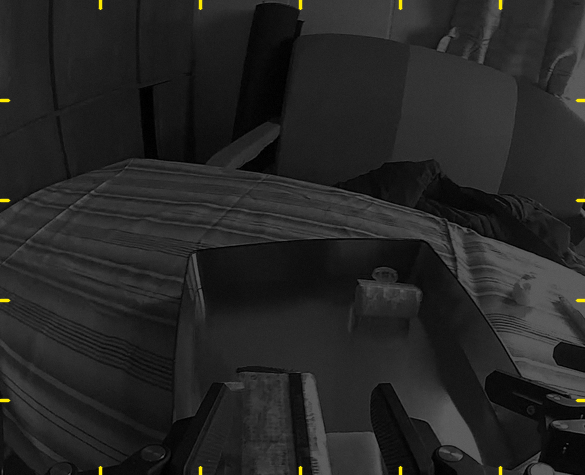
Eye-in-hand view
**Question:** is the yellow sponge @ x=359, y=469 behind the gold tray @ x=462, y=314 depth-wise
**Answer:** no

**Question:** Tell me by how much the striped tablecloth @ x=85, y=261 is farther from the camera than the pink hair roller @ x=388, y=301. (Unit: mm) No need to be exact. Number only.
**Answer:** 80

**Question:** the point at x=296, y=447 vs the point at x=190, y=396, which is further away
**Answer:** point at x=190, y=396

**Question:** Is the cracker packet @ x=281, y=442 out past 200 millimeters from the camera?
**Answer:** no

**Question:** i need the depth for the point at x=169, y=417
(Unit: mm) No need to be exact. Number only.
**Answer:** 221

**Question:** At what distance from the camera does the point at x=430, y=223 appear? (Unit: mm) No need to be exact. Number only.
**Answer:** 521

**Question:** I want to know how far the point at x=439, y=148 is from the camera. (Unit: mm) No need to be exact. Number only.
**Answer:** 942

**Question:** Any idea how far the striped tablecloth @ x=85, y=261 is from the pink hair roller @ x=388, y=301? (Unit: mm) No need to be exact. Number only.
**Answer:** 393

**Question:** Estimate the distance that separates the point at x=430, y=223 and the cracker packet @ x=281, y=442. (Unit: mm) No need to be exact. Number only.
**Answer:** 459

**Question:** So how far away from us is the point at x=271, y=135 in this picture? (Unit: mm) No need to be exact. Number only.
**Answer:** 1000

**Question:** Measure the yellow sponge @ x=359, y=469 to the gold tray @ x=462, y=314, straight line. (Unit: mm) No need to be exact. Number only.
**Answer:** 203

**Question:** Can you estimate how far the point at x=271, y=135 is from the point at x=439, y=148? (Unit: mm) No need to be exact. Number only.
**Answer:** 528

